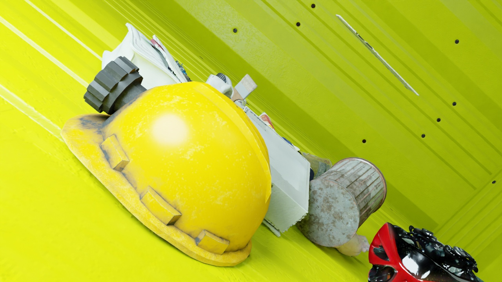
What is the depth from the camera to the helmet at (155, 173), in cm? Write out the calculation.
Edges: (87, 88), (266, 213)
True size parallel to the image plane ≈ 25.1 cm
Apparent size = √((266 − 87)² + (213 − 88)²) = 218 px
Focal length ≈ 360 px
Distance from the camera = focal length × true size / apparent size = 360 × 25.1 / 218 = 41.4 cm
